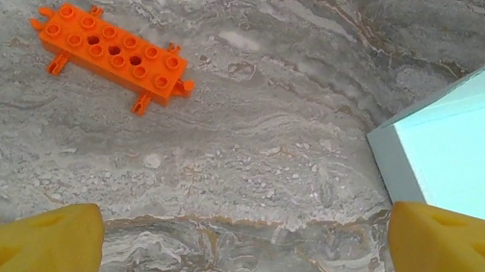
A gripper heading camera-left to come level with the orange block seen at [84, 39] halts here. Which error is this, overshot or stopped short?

Stopped short

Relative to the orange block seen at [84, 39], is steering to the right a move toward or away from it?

Away from

